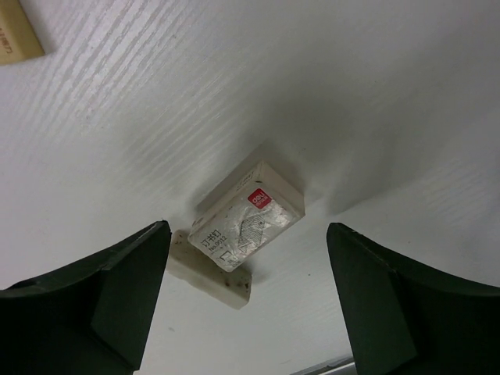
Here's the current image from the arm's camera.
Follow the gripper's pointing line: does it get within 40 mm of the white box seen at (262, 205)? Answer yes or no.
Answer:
yes
